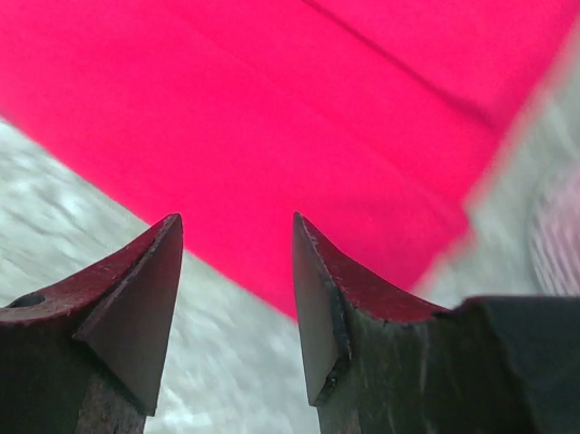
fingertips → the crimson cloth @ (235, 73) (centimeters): 10.0
